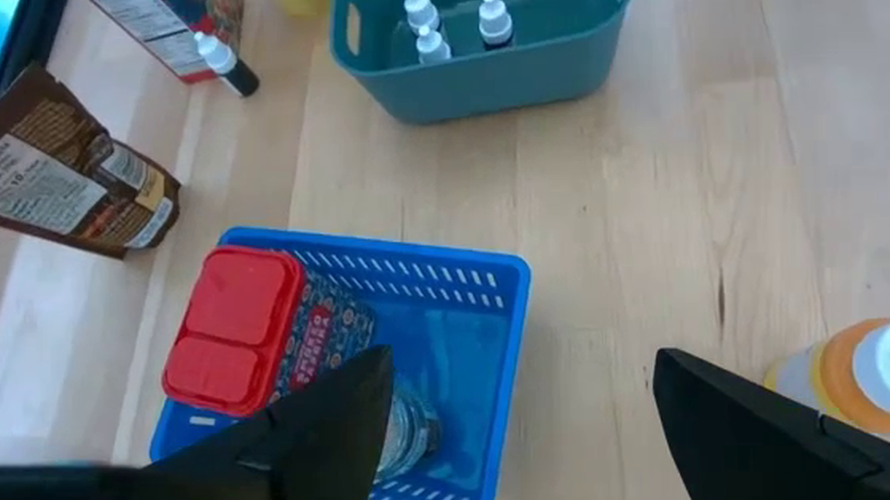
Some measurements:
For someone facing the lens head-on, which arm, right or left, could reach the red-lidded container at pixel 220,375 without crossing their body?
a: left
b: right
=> b: right
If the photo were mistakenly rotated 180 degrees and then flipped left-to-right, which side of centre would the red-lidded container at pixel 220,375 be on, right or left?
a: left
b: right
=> a: left
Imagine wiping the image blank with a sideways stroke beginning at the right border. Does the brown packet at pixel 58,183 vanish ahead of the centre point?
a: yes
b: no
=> b: no
